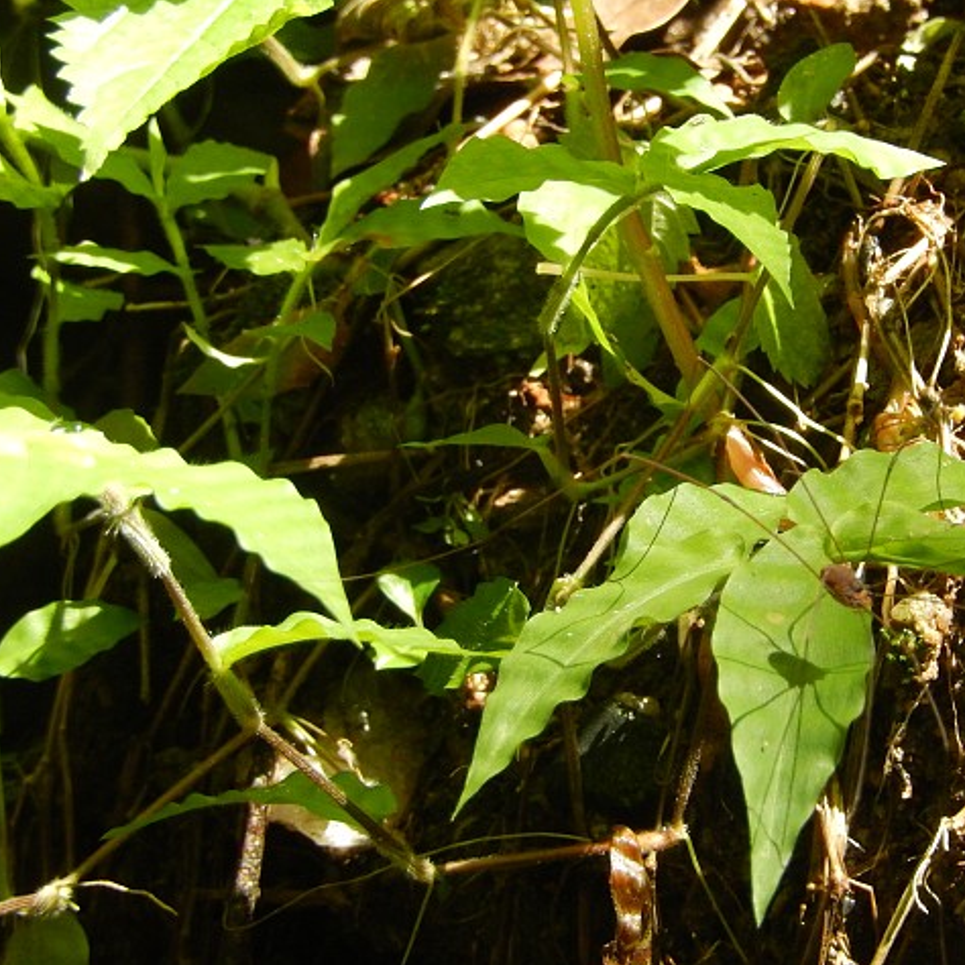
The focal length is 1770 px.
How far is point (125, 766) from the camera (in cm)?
26.0
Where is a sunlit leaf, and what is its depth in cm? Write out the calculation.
Position in the image: (786, 693)
Opposite edges: (758, 921), (795, 530)
Size in the image = √((795 − 758)² + (921 − 530)²) = 393 px
True size ≈ 3.9 cm
Distance from the camera = focal length × true size ÷ size in the image = 1770 × 3.9 ÷ 393 = 17.6 cm
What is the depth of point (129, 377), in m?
0.294
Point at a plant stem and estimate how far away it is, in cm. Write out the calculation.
Position in the image: (241, 689)
Opposite edges: (102, 493), (420, 880)
Size in the image = √((420 − 102)² + (880 − 493)²) = 501 px
True size ≈ 5.6 cm
Distance from the camera = focal length × true size ÷ size in the image = 1770 × 5.6 ÷ 501 = 19.8 cm
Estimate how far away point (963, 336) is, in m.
0.247
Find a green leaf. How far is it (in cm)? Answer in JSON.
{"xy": [92, 461], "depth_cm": 17.5}
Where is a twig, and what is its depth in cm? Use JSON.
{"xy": [933, 849], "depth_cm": 21.5}
